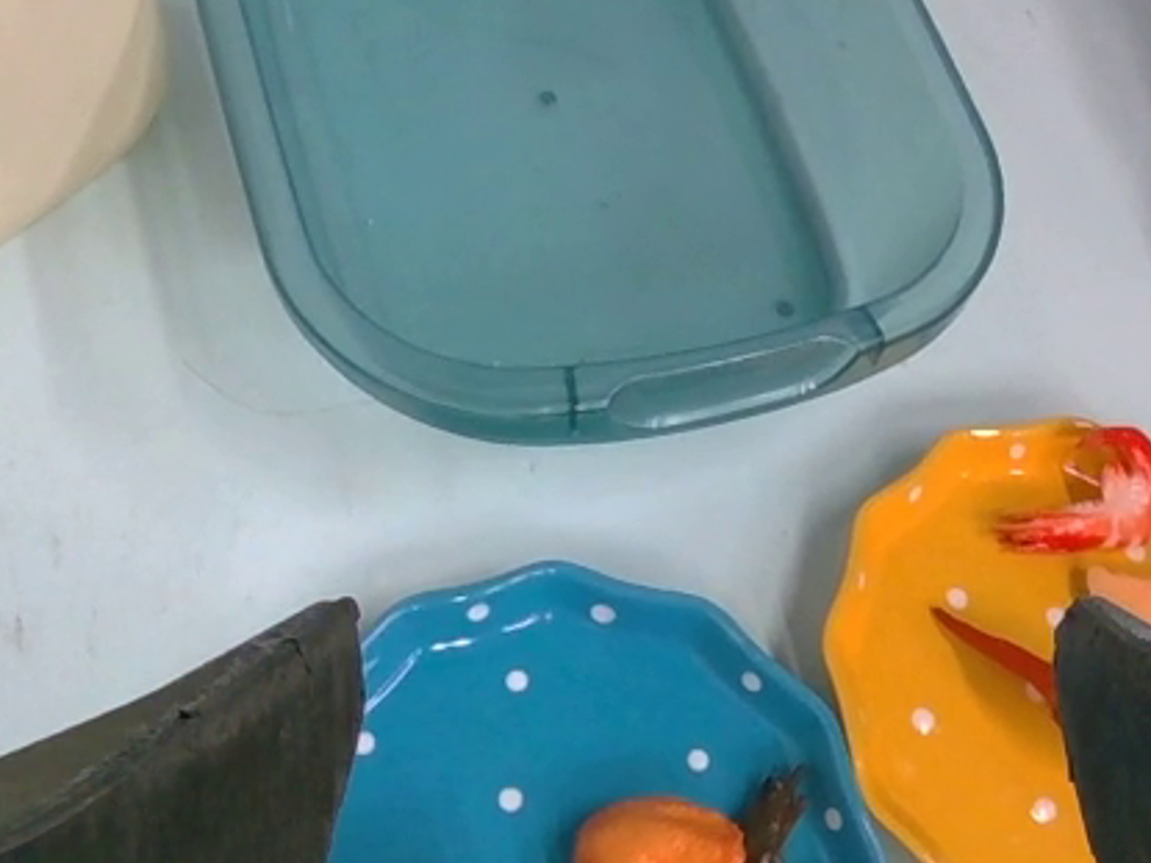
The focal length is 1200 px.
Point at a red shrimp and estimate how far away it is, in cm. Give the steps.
Location: (1138, 492)
Edge pixels: (1085, 428), (1085, 550)
Size in the image = 550 - 428 = 122 px
Physical size ≈ 4.7 cm
Distance from the camera = focal length * physical size / size in the image = 1200 * 4.7 / 122 = 46.2 cm
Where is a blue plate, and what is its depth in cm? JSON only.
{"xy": [506, 725], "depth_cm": 37.8}
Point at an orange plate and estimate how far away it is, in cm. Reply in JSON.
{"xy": [922, 614], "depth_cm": 42.4}
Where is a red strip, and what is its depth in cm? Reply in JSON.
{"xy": [991, 650], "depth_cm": 41.0}
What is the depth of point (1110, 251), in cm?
52.8
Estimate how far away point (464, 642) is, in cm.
38.5
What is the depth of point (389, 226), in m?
0.457
